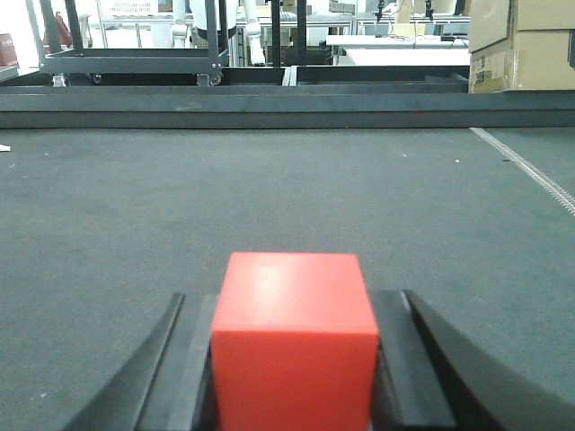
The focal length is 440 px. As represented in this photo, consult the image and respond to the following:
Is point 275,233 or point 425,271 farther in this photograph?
point 275,233

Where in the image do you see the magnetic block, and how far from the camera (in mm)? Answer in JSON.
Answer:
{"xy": [293, 346], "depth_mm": 85}

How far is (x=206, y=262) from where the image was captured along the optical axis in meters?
0.53

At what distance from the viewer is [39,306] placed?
0.46 meters

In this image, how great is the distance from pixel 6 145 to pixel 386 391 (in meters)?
1.02

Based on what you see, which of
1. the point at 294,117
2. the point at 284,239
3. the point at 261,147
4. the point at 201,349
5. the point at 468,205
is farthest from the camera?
the point at 294,117

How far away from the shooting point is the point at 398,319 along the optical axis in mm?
102

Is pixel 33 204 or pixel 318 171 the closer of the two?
pixel 33 204

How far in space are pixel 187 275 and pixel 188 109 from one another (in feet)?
1.88

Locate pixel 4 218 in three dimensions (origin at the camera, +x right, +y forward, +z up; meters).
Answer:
(-0.401, 0.635, -0.025)

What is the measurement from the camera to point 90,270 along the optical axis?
1.709 ft

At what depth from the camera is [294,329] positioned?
8.5 cm

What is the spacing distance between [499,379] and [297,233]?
1.683 feet

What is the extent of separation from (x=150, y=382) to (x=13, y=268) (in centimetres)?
54.0

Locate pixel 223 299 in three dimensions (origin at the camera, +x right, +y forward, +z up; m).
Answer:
(-0.014, 0.094, -0.021)

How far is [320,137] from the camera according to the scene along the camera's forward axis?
94.7cm

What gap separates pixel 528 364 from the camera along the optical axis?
382 mm

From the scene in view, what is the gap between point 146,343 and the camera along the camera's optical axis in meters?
0.09
